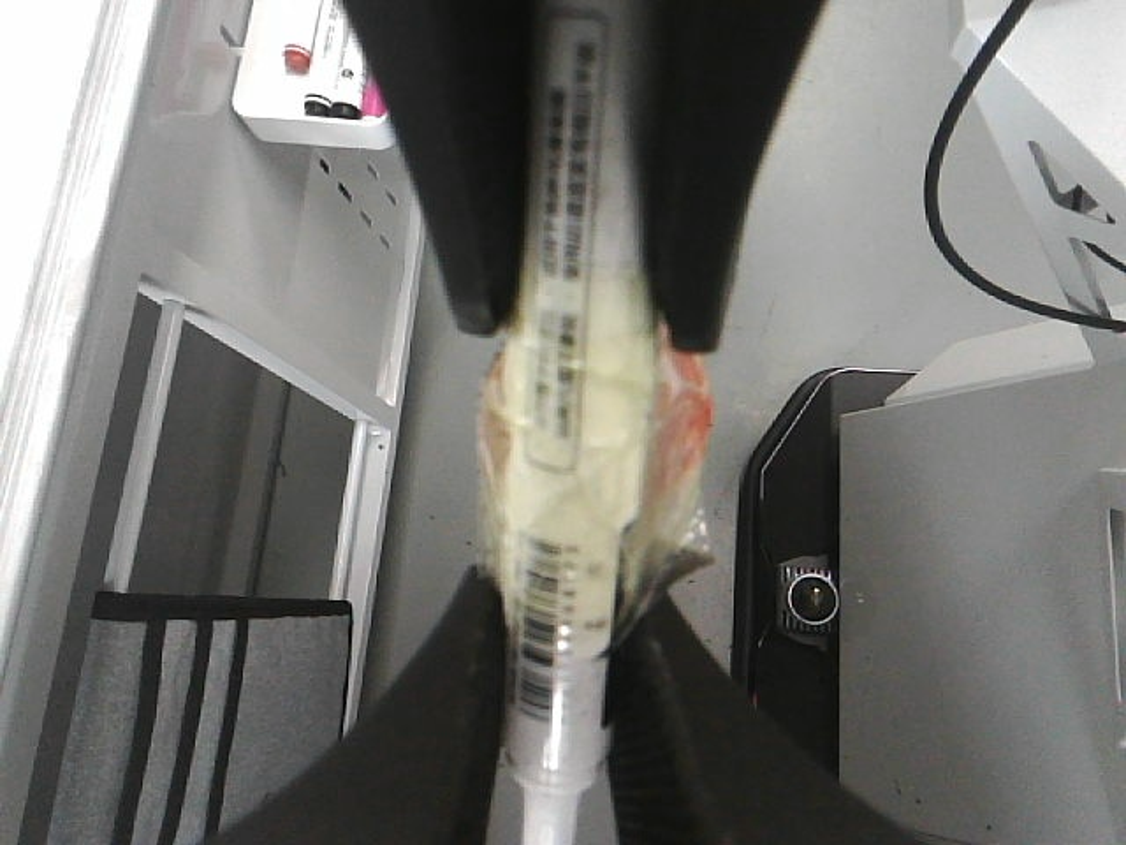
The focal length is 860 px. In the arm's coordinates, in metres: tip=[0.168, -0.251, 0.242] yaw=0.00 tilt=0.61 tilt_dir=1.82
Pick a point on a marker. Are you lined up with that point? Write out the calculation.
Marker: pixel (299, 44)
Where the gripper would land if lowered vertically: (561, 634)
Offset right in the picture ≈ -0.191 m
Offset up in the picture ≈ 0.292 m
Picture right, in the arm's axes = (cos(yaw), sin(yaw)) = (cos(0.00), sin(0.00)) = (1.000, 0.000)
Picture up, in the arm's axes = (-sin(yaw), cos(yaw)) = (0.000, 1.000)
Move = offset right × picture right + offset up × picture up = -0.191 × (1.000, 0.000) + 0.292 × (0.000, 1.000) = (-0.191, 0.292) m
Target = tip + move = (0.168, -0.251) + (-0.191, 0.292) = (-0.023, 0.041) m
Distance to move = √((-0.191)² + 0.292²) = 0.349 m
Lined up (within 0.02 m)? 0.349 ≥ 0.02, so no
